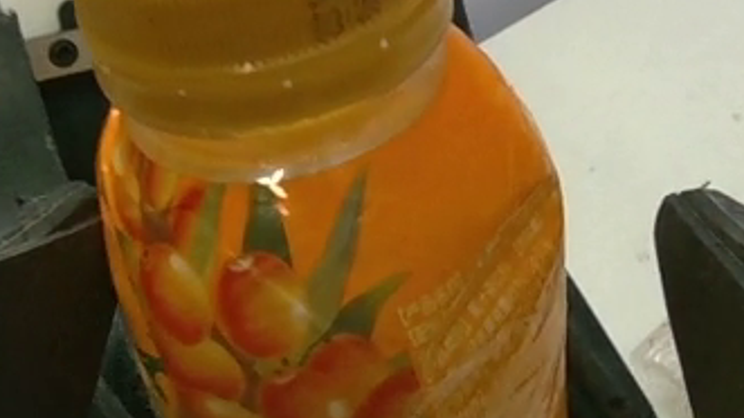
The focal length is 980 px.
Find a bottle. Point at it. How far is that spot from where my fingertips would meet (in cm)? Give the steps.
Where the fingertips would meet: pixel (389, 206), depth ≈ 14.9 cm
Bottle: pixel (333, 189), depth ≈ 10.1 cm
Forward = object depth - fingertip depth = 10.1 - 14.9 = -4.8 cm
Right of the fingertips ≈ -0.5 cm
Down from the fingertips ≈ -0.8 cm
Distance = sqrt(forward^2 + right^2 + down^2) = sqrt((-4.8)^2 + (-0.5)^2 + (-0.8)^2) = 4.9 cm
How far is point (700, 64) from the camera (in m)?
0.68
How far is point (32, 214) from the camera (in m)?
0.12
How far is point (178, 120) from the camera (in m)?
0.10
